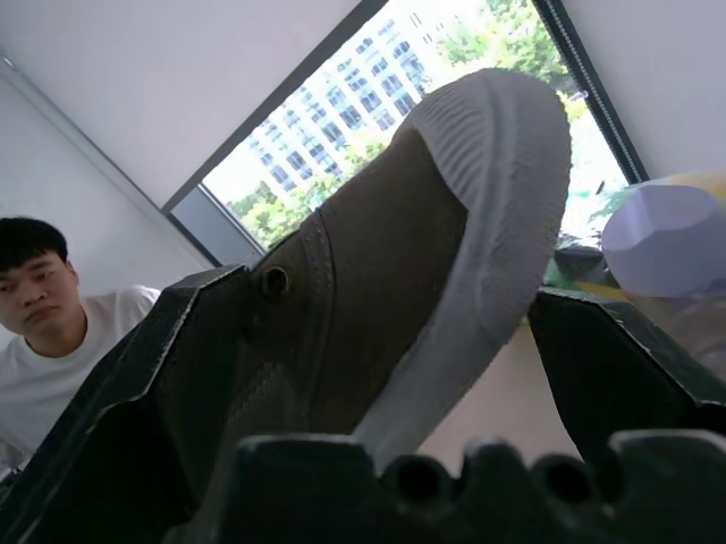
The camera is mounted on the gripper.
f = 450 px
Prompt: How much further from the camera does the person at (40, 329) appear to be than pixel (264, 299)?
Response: 75.6 centimeters

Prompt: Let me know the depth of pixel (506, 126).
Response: 8.3 centimeters

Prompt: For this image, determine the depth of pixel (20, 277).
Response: 83.0 centimeters

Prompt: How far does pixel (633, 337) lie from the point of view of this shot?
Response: 6.8 centimeters

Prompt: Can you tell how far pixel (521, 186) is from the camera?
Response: 8.1 centimeters

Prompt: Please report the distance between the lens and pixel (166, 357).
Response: 6.2 centimeters

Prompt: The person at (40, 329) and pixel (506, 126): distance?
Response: 101.3 centimeters

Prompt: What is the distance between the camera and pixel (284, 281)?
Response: 9.8 centimeters

